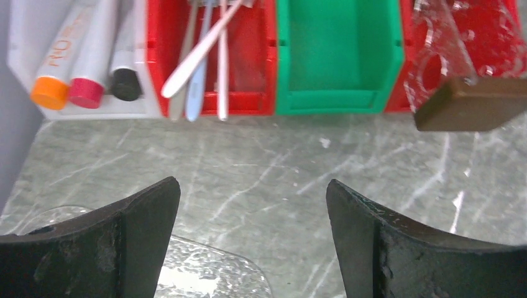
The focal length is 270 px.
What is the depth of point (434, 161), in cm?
32.4
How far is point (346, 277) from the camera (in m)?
0.112
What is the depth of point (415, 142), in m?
0.326
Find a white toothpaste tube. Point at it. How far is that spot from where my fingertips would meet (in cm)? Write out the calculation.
Where the fingertips would meet: pixel (251, 182), depth ≈ 14.9 cm
White toothpaste tube: pixel (90, 67), depth ≈ 25.1 cm
Forward = object depth − fingertip depth = 25.1 − 14.9 = 10.2 cm
Right of the fingertips ≈ -15.7 cm
Down from the fingertips ≈ -9.6 cm
Total distance = √(forward² + right² + down²) = √(10.2² + (-15.7)² + (-9.6)²) = 21.0 cm
